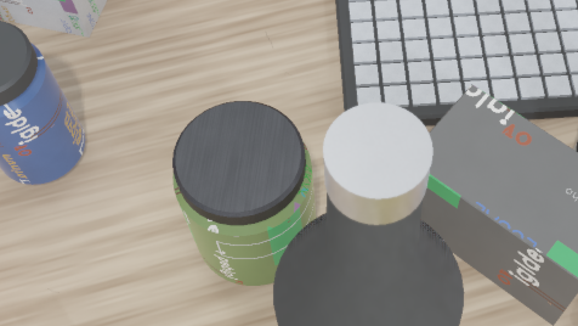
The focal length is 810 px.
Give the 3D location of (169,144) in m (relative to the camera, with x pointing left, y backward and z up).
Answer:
(0.083, -0.576, 0.013)

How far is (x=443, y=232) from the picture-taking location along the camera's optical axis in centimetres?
51.0

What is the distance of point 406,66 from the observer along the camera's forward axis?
0.579m

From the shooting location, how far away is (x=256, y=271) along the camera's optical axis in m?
0.495

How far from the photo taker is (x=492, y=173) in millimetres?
464

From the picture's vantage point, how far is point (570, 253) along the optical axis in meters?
0.438

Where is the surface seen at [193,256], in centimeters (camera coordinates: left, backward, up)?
(6.2, -53.5, -6.0)

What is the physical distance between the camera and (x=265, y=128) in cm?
45.4

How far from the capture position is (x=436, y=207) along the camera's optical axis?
0.491 meters

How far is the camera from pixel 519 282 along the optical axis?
0.486 meters

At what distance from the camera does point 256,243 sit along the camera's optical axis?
45.8 centimetres
